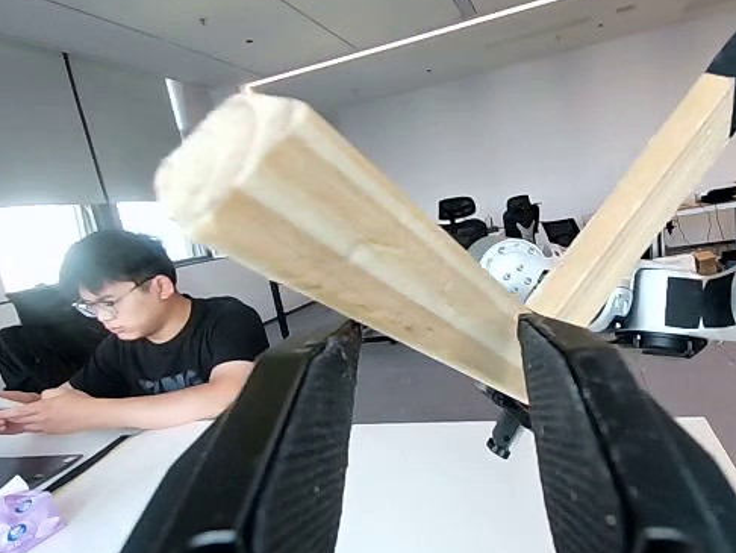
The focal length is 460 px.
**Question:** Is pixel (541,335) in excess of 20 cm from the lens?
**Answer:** No.

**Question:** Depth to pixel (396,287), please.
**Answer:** Looks like 9.3 cm.

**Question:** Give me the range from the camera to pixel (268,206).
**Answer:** Approximately 7.6 cm.

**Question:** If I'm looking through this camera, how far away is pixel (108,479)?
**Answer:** 85.0 cm, roughly.

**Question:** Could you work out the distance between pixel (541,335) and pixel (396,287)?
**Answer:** Around 3.1 cm.

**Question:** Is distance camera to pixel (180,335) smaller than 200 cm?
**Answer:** Yes.

